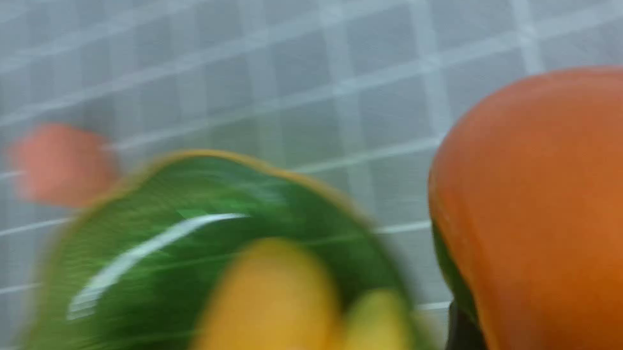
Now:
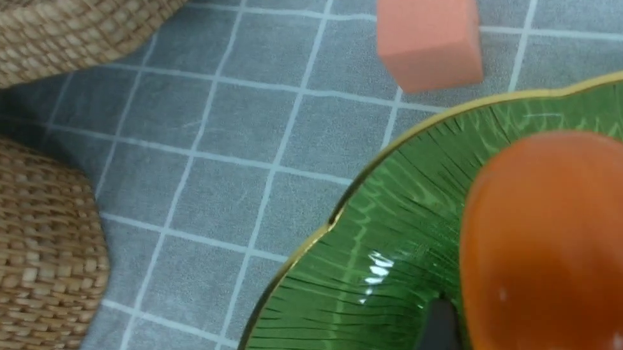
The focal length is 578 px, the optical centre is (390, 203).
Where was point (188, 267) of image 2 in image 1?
out of view
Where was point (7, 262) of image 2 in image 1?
out of view
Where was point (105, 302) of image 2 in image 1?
out of view
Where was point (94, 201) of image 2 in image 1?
out of view
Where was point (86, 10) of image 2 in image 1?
out of view
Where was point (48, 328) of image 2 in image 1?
out of view
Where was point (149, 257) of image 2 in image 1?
out of view
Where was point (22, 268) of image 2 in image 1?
out of view
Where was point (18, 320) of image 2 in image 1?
out of view
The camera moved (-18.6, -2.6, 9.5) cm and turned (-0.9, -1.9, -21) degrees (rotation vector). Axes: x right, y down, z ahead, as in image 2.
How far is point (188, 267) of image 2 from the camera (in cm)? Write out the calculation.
Same point in image 1: out of view, so can't triangulate
Depth ≈ 27.6 cm
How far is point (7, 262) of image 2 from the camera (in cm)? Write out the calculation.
Same point in image 1: out of view, so can't triangulate
Depth ≈ 23.3 cm
